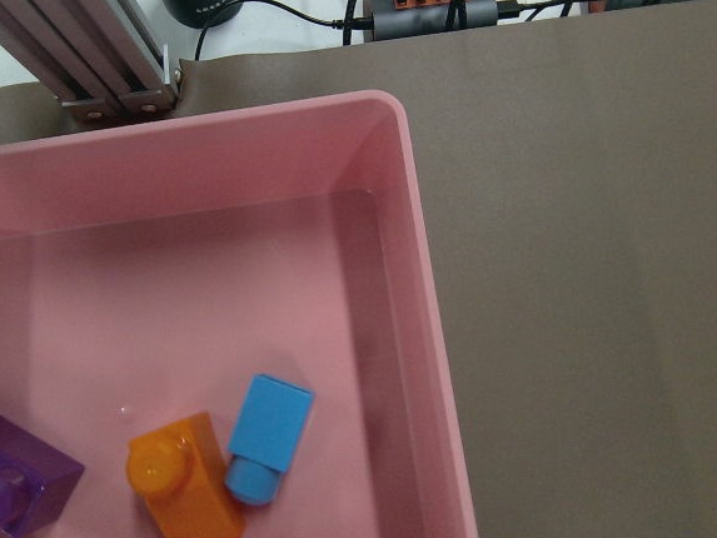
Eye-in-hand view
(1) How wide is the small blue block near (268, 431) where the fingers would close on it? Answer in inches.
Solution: 1.2 inches.
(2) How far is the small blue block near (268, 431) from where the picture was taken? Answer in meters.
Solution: 0.279 meters.
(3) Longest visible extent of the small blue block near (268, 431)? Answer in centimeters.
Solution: 5.9 centimeters.
